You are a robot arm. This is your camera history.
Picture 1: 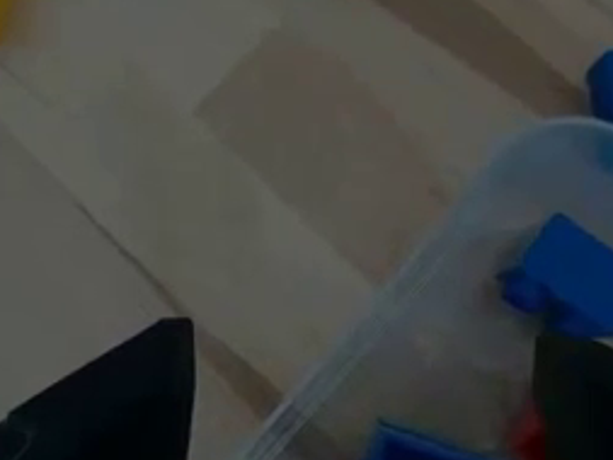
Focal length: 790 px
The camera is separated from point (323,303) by 24.9 centimeters.
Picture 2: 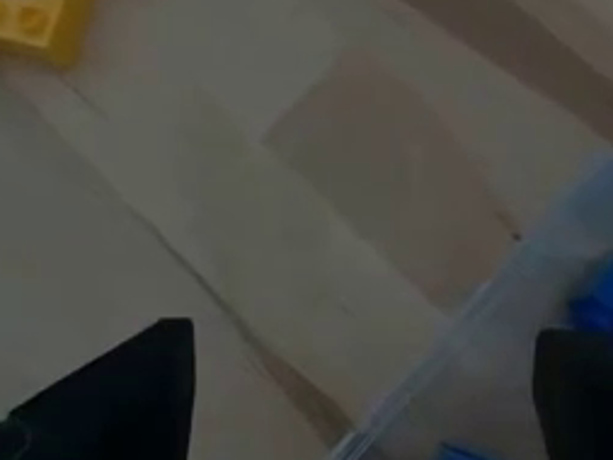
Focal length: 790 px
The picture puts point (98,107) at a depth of 27.0 centimeters.
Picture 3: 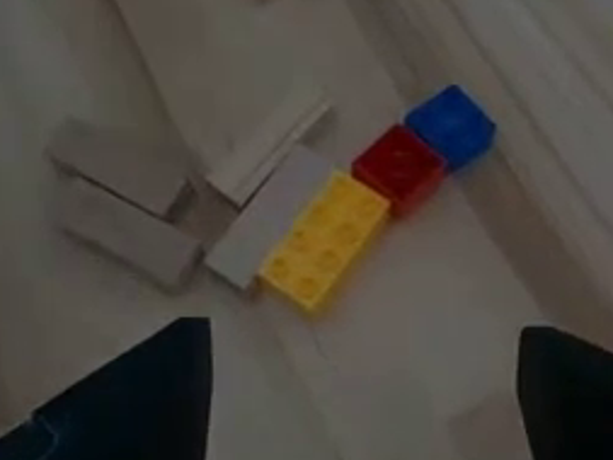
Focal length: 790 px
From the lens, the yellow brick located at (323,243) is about 36.0 centimeters away.
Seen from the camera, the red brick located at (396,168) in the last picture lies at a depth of 36.9 centimeters.
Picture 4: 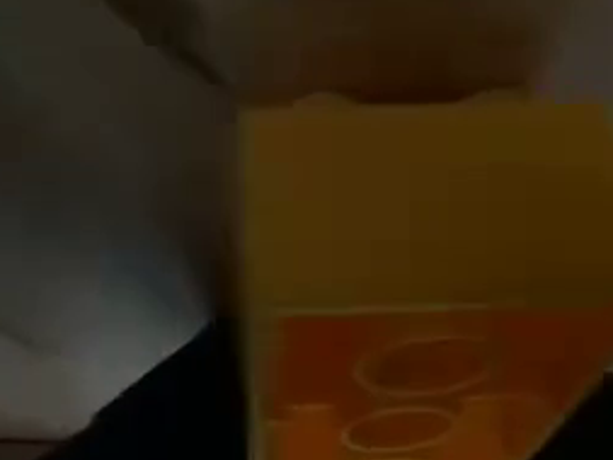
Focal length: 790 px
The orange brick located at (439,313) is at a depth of 5.5 centimeters.
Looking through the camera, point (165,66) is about 6.4 centimeters away.
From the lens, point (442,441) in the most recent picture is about 7.7 centimeters away.
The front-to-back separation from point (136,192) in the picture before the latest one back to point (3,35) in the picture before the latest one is 6.2 centimeters.
